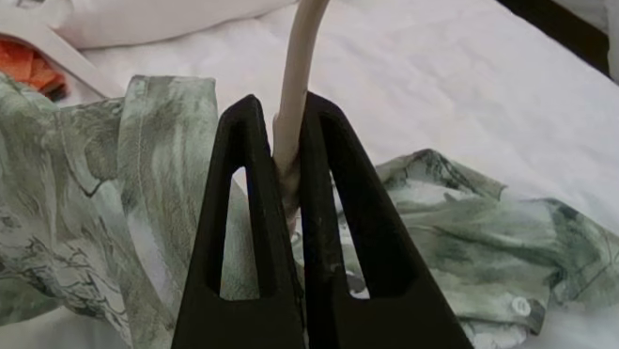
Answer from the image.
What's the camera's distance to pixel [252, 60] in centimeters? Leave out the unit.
70.4
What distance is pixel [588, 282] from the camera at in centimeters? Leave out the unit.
40.2
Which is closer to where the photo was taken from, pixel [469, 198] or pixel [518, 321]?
pixel [518, 321]
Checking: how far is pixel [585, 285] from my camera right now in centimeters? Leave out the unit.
40.2
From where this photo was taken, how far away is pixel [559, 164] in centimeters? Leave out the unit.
55.8
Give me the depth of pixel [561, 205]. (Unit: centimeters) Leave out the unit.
41.6
